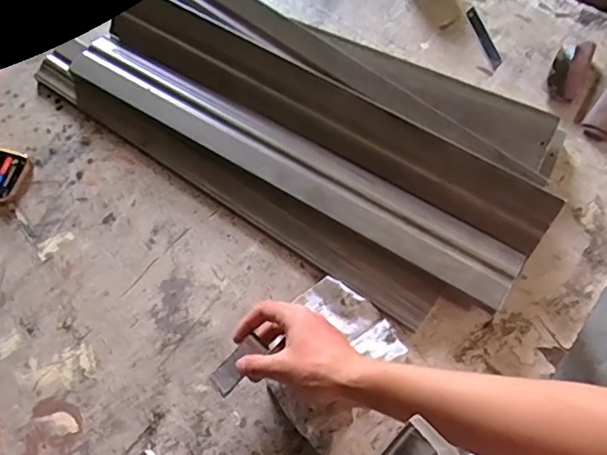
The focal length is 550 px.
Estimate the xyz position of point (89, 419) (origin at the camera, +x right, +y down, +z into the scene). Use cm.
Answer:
(-22.9, 20.7, 59.0)

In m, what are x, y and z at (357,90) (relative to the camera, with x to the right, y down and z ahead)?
(0.064, -0.162, 0.652)

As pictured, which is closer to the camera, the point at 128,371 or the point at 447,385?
the point at 447,385

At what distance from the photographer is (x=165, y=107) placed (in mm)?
684

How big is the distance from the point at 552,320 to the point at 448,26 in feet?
1.387

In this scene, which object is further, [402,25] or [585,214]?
[402,25]

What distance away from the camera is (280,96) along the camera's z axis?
661mm

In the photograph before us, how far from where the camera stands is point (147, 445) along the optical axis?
0.579 metres

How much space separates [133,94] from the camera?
698mm

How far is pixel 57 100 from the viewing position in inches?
29.28

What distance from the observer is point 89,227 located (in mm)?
672

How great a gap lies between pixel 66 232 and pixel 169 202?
0.422 ft

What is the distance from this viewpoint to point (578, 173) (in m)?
0.673

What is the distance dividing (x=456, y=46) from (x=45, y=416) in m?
0.684

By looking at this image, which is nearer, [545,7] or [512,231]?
[512,231]

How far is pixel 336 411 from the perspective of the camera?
21.23 inches

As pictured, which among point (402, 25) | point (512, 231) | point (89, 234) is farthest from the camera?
point (402, 25)

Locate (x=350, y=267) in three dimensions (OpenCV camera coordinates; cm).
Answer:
(5.3, 4.5, 62.1)

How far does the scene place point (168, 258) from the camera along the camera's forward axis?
65.1 cm

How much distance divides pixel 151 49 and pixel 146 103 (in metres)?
0.078

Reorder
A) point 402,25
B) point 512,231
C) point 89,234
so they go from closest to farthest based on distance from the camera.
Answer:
1. point 512,231
2. point 89,234
3. point 402,25

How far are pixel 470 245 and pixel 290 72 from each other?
0.293m

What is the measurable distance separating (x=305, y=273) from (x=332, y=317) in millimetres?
60
